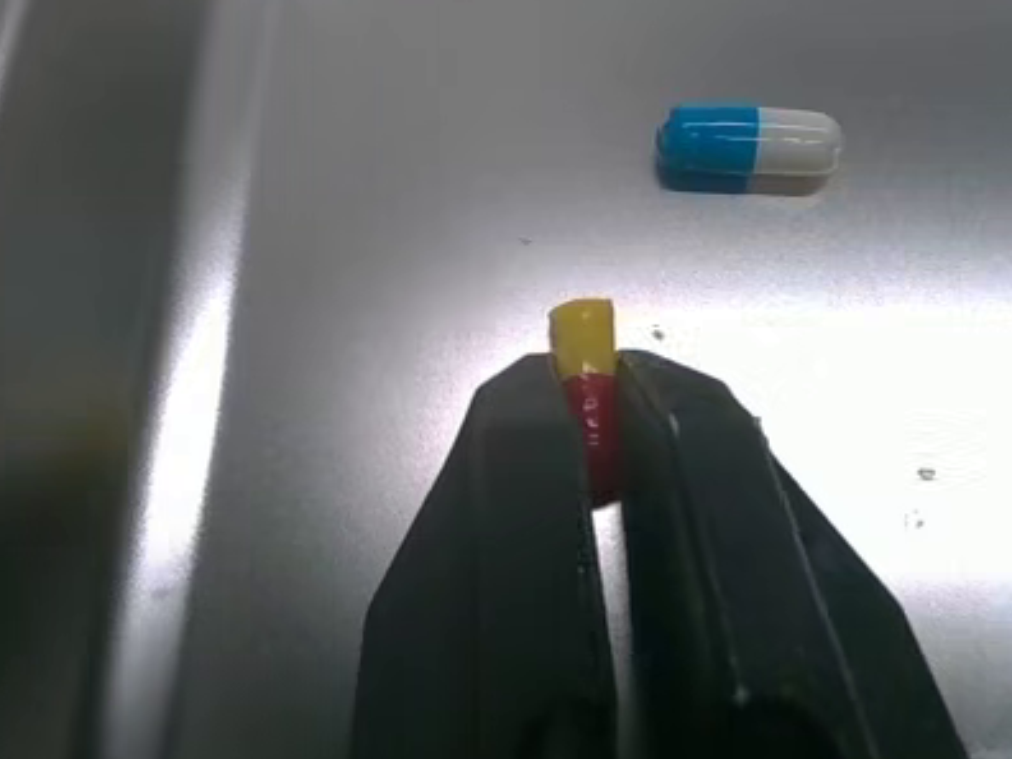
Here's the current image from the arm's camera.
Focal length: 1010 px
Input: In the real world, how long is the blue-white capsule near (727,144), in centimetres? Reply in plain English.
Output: Approximately 1.9 centimeters.
